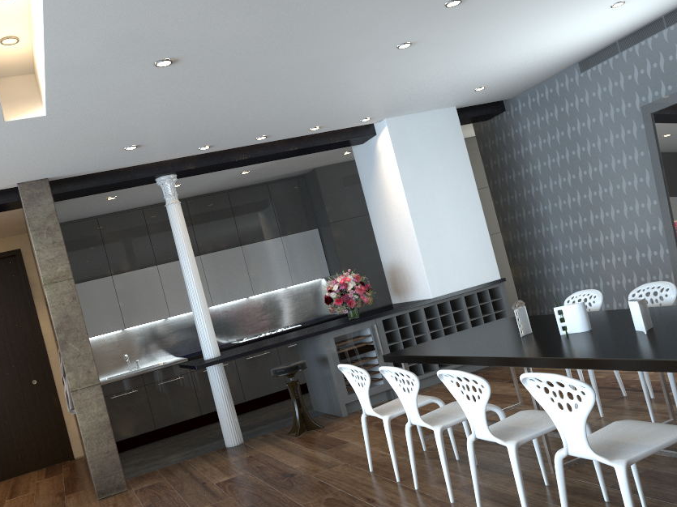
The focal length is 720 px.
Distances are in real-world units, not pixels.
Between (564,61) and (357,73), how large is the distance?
110 inches

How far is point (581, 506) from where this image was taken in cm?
363

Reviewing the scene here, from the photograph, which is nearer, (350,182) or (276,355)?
(276,355)

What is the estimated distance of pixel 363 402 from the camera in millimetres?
5029

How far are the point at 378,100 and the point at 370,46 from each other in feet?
5.77

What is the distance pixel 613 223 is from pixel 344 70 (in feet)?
12.3

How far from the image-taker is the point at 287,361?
960 cm

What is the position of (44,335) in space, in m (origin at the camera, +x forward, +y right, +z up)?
(9.12, -3.78, -1.06)

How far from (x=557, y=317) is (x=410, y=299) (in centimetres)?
396

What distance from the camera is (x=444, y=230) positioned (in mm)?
8136

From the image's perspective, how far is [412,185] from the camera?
317 inches

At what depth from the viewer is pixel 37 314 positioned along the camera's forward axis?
9.12 m

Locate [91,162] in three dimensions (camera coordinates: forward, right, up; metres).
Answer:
(6.48, -2.24, 0.83)

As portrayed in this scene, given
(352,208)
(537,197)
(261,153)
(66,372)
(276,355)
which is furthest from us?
(352,208)

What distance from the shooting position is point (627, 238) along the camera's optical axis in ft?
25.2

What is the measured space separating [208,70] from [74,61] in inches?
39.7

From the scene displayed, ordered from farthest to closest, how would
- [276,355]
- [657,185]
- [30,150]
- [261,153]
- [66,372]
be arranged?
1. [276,355]
2. [261,153]
3. [657,185]
4. [66,372]
5. [30,150]

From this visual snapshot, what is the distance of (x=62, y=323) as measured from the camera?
6.50 meters

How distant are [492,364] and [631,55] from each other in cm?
426

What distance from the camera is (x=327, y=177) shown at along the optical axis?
33.3 ft

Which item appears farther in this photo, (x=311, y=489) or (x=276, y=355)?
(x=276, y=355)

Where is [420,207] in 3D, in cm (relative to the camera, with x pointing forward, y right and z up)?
(806, 91, 51)

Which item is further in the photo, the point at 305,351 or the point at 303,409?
the point at 305,351
